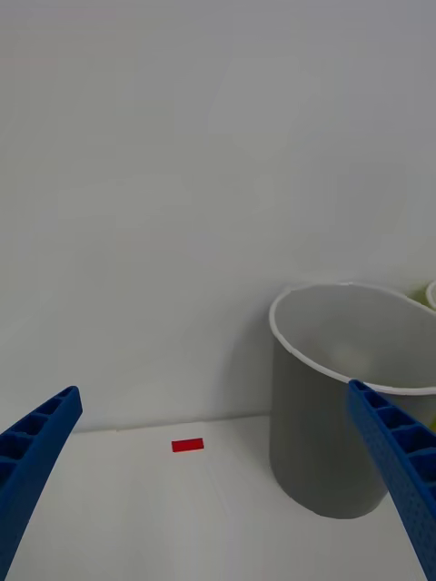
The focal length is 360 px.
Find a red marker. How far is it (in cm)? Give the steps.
Pixel: (187, 446)
Endpoints: (171, 447), (203, 443)
Size in the image = sqrt((203 - 171)^2 + (447 - 443)^2) = 32 px
Actual size: about 4.7 cm
Distance = focal length * actual size / size in the image = 360 * 4.7 / 32 = 52.9 cm
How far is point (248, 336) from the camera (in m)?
0.495
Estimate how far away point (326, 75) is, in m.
0.381
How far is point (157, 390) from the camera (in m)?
0.511
